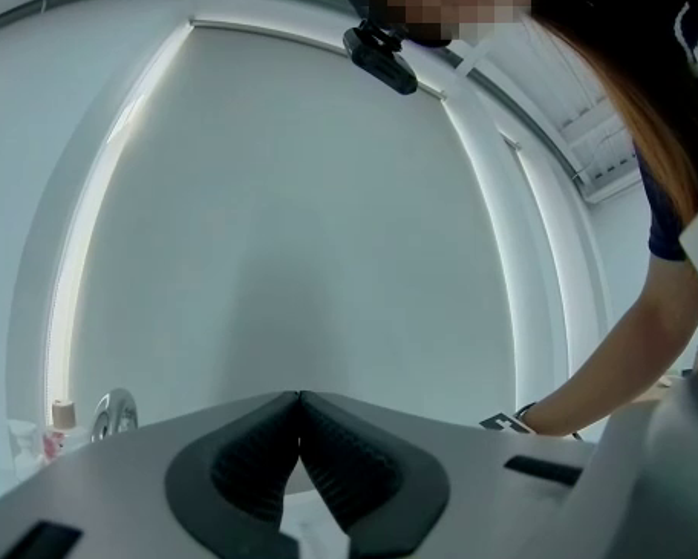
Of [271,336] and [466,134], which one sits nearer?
[271,336]

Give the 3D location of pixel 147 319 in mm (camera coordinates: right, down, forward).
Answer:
(-431, 89, 378)

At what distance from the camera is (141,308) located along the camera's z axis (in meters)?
0.376

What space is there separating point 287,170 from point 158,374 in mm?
637

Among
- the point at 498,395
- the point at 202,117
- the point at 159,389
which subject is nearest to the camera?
the point at 159,389

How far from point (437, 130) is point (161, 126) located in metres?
1.271

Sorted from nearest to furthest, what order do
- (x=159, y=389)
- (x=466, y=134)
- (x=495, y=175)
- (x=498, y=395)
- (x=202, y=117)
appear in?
1. (x=159, y=389)
2. (x=202, y=117)
3. (x=498, y=395)
4. (x=495, y=175)
5. (x=466, y=134)

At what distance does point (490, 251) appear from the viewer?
3.394 ft

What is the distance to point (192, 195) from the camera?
0.485 metres

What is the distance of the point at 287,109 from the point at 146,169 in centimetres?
52.4

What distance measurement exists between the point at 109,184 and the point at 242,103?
1.679 feet

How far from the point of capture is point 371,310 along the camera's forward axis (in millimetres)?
645

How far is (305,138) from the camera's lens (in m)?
0.698

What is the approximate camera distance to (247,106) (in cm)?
62.9

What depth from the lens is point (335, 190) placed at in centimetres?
69.4

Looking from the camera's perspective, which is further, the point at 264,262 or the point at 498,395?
the point at 498,395

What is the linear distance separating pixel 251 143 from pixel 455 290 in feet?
2.783

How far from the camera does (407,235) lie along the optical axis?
2.583 ft

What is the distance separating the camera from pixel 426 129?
107.8cm

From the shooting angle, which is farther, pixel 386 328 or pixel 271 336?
pixel 386 328

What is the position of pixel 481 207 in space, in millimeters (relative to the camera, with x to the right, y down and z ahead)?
(673, -354, 1103)

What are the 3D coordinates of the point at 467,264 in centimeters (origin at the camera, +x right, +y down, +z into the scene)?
(47.9, -6.1, 91.5)

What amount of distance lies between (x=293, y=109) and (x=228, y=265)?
25.02 inches
